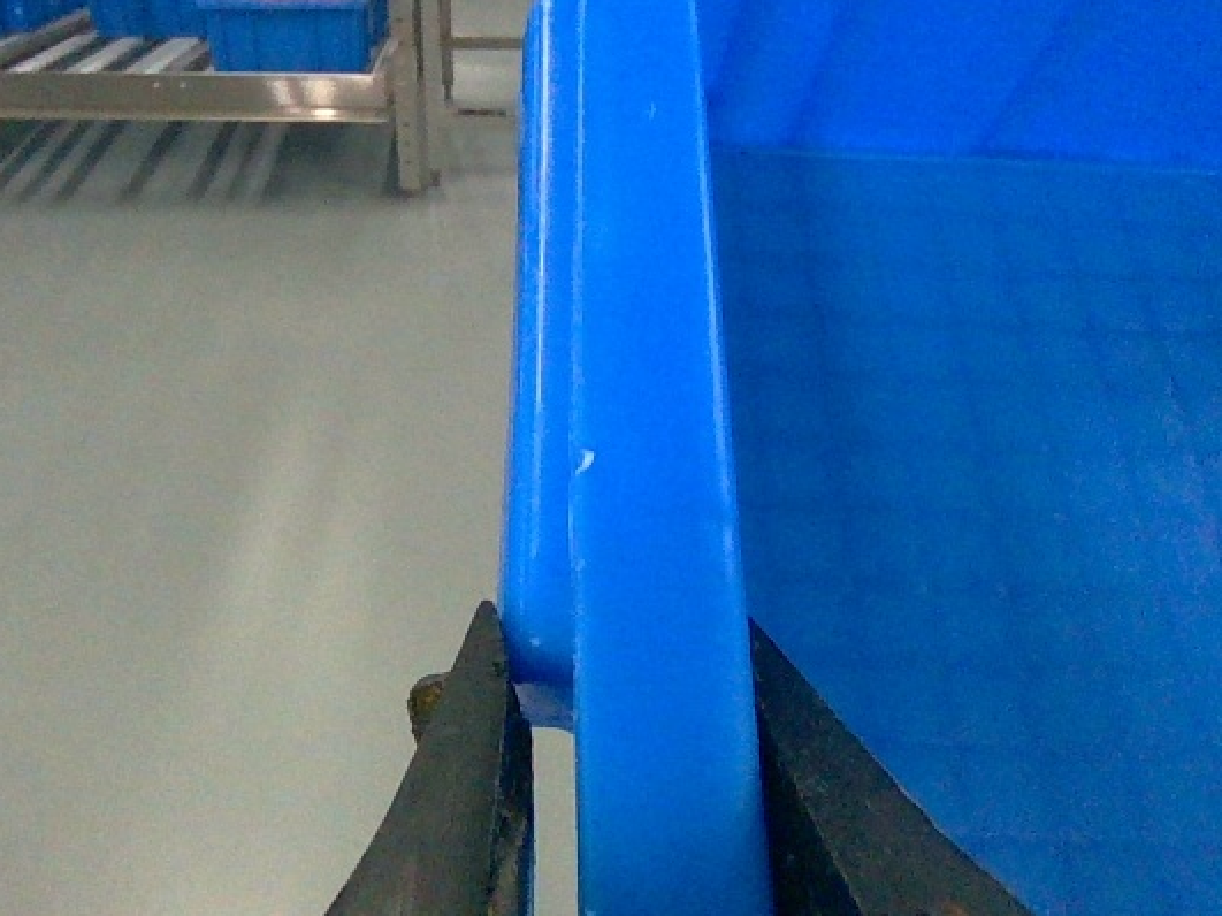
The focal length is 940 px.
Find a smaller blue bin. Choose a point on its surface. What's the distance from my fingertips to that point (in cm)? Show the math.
Where the fingertips would meet: pixel (603, 634), depth ~ 10.0 cm
Smaller blue bin: pixel (258, 35), depth ~ 178.2 cm
Ahead = object depth - fingertip depth = 178.2 - 10.0 = 168.2 cm
Right of the fingertips ~ -51.4 cm
Down from the fingertips ~ -76.8 cm
Straight-line distance = sqrt(ahead**2 + right**2 + down**2) = sqrt(168.2**2 + (-51.4)**2 + (-76.8)**2) = 191.9 cm
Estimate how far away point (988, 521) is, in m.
0.256
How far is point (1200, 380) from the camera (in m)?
0.275
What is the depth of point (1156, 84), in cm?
27.6
